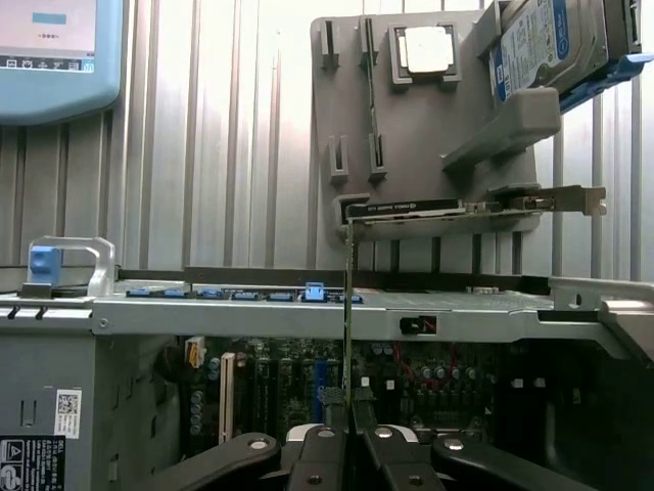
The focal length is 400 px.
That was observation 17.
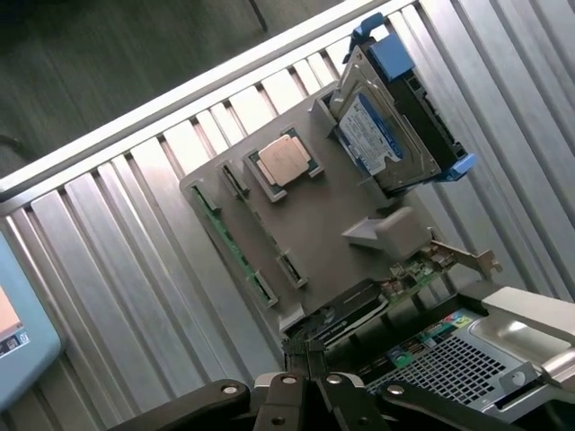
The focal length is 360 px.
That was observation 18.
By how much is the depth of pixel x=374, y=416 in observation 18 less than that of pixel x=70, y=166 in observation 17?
28.9 cm

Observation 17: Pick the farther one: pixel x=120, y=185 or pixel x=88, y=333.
pixel x=120, y=185

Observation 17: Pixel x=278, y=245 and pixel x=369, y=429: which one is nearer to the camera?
pixel x=369, y=429

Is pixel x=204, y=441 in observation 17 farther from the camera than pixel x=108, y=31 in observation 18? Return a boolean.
false

